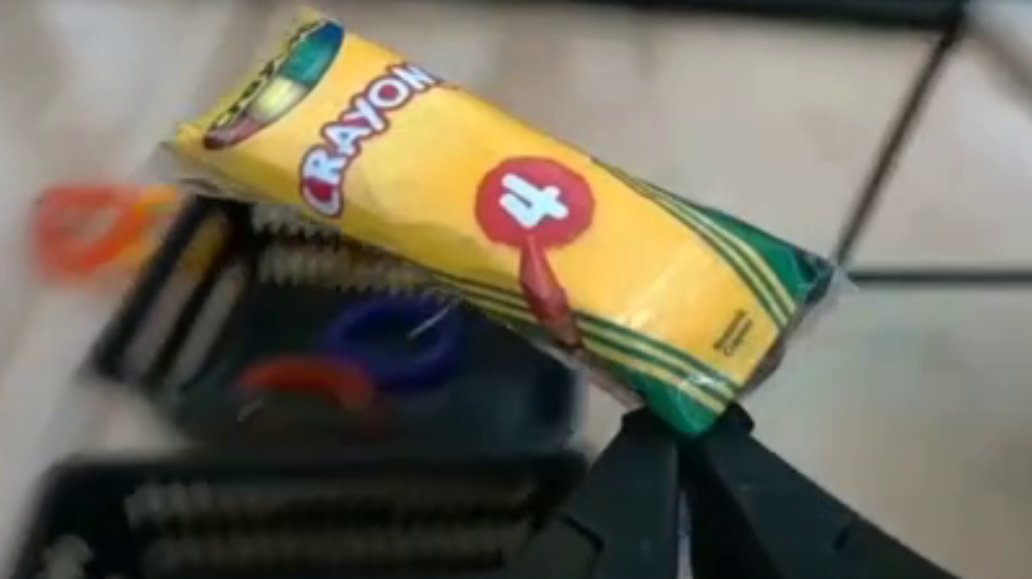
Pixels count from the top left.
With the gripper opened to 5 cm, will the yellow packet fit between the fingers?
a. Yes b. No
a. Yes
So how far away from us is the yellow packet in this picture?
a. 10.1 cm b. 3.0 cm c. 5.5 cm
a. 10.1 cm
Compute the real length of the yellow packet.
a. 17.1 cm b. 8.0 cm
b. 8.0 cm
